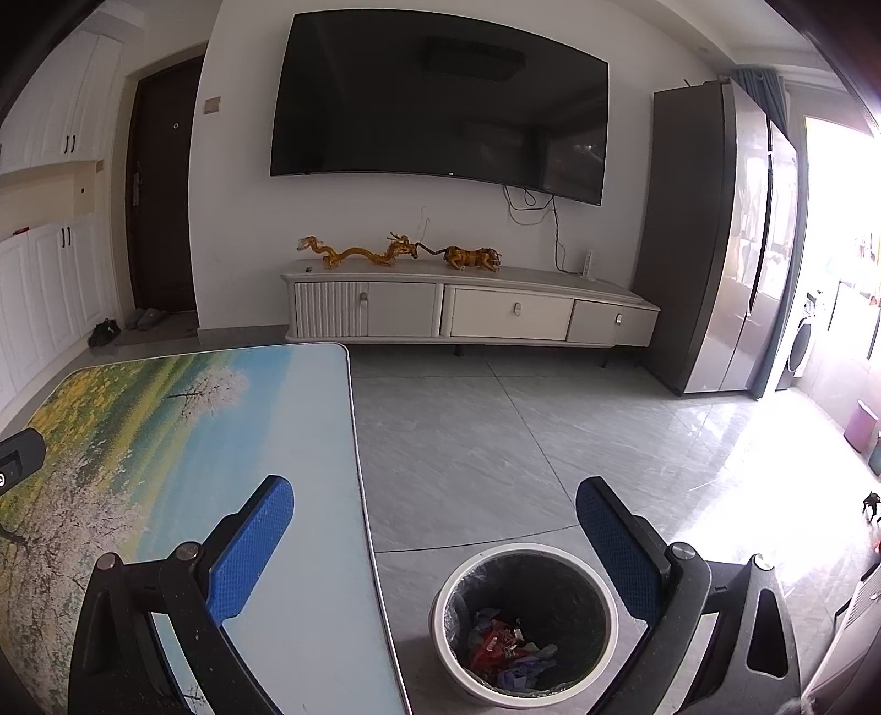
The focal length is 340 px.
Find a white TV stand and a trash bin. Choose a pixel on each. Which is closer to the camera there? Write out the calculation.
White TV stand: at (411, 301), depth ≈ 130.2 cm
Trash bin: at (558, 599), depth ≈ 42.7 cm
Comparison: 42.7 < 130.2
Answer: trash bin
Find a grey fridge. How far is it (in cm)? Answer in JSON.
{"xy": [714, 311], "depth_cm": 117.7}
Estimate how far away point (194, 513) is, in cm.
21.4
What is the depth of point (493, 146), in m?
1.213
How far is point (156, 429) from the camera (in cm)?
29.0
